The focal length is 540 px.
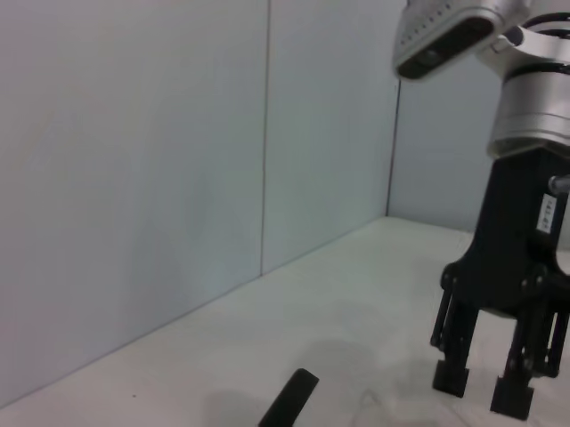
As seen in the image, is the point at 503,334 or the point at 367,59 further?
the point at 367,59

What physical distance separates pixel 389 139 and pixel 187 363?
0.60m

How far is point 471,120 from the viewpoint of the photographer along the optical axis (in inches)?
36.00

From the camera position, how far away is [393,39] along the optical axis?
900 millimetres

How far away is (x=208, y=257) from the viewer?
0.61m

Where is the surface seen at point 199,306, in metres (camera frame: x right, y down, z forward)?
(-0.090, 0.103, 0.618)

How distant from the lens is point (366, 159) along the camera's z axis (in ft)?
2.97

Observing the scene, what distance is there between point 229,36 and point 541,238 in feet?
1.23

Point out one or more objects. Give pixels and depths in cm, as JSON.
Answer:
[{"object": "pale wall", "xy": [178, 160], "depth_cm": 53.8}]

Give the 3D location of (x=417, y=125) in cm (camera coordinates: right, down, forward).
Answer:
(24.3, -15.9, 96.1)

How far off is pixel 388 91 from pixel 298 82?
0.29 metres

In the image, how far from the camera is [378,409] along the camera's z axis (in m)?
0.46

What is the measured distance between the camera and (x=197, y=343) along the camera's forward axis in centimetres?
54.7

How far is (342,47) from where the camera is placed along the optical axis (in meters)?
0.77

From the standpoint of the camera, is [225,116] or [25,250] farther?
[225,116]

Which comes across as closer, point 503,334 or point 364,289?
point 503,334

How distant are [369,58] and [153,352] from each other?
21.82 inches

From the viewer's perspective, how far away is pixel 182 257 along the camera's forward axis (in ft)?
1.88
